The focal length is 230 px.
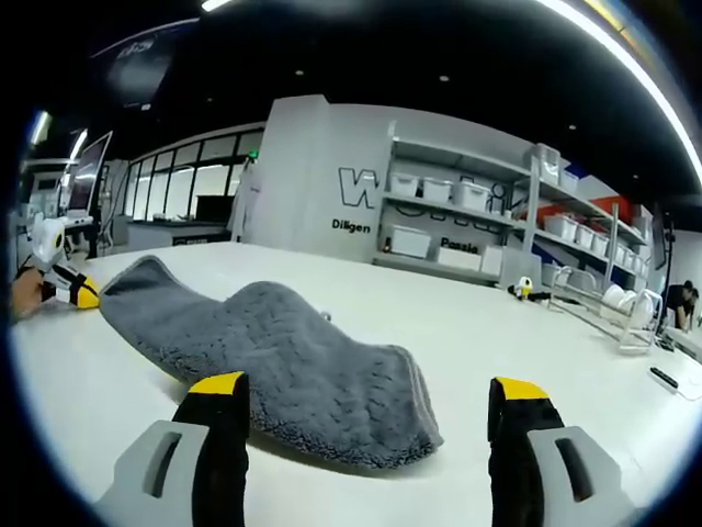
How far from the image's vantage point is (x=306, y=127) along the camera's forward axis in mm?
2439

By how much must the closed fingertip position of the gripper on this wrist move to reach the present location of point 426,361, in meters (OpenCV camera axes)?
(0.069, 0.059, 0.154)

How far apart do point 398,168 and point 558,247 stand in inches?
94.38

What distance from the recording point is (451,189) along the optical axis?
2.097 metres

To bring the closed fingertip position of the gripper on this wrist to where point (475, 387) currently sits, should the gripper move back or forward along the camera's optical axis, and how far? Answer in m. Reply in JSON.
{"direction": "forward", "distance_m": 0.101}

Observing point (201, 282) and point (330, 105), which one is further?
point (330, 105)

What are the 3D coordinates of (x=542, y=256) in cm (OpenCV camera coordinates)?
(232.6, -23.1, 239.5)

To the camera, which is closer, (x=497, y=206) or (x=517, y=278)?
(x=517, y=278)

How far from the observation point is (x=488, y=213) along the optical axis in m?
1.872

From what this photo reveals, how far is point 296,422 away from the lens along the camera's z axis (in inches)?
4.91

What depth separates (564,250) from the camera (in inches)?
90.90

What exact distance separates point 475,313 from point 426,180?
6.022ft

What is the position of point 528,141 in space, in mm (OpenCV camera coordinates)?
(2232, -1818, 2199)

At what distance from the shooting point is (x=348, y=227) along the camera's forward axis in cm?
271.6

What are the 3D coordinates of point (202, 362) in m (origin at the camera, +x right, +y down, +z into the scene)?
(-0.136, 0.074, 0.149)

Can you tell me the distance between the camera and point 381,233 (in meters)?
2.609

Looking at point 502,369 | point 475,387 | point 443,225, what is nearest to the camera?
point 475,387

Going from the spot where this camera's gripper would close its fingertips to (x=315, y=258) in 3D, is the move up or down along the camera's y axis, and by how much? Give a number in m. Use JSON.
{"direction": "up", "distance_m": 0.122}

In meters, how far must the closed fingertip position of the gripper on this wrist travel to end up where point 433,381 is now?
0.145

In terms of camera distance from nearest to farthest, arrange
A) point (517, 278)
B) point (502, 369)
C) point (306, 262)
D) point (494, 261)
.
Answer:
point (502, 369) < point (306, 262) < point (517, 278) < point (494, 261)

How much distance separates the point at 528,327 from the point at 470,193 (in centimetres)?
176.8

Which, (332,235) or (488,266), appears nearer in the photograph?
(488,266)

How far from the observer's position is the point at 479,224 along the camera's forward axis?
97.96 inches

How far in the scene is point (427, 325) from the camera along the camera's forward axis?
41.2cm

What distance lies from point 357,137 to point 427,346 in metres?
2.834

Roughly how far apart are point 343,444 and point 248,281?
46.4cm

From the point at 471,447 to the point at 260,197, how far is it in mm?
3048
